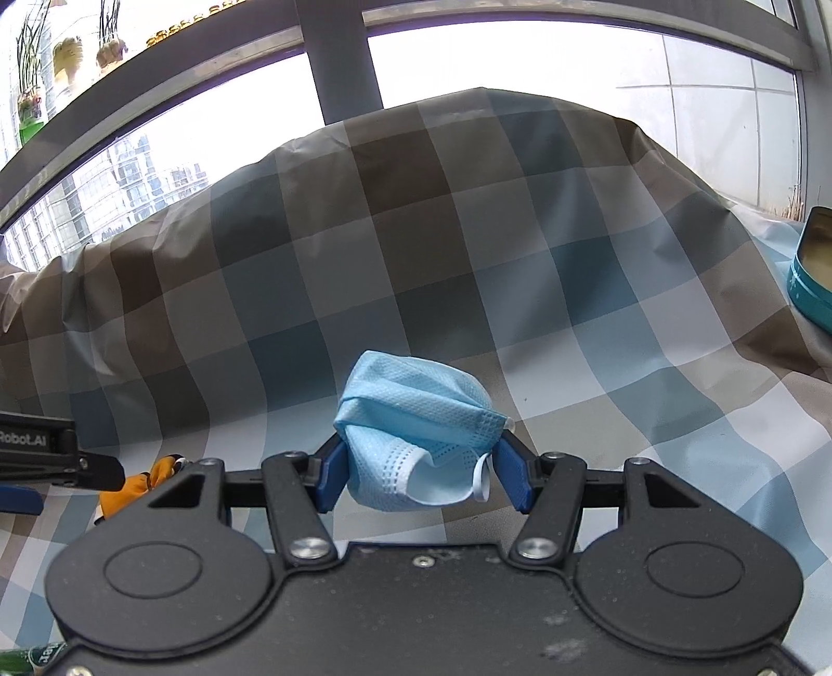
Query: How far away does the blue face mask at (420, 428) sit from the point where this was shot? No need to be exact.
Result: about 13 cm
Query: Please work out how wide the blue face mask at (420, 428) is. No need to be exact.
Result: about 5 cm
